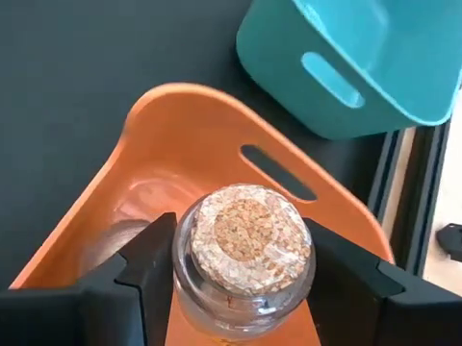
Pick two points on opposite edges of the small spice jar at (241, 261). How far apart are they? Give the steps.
True span: about 3.6 cm
Edges: (174, 278), (312, 245)
Span in the image = sqrt((312 - 174)^2 + (278 - 245)^2) = 142 px
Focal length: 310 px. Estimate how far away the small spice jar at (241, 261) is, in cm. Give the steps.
Distance from the camera = focal length * true span / span in the image = 310 * 3.6 / 142 = 7.9 cm
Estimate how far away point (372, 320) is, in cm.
6.2
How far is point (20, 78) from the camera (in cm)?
17.2
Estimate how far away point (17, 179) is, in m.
0.16
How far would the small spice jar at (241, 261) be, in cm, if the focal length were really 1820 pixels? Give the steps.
Distance from the camera = focal length * true span / span in the image = 1820 * 3.6 / 142 = 46.1 cm
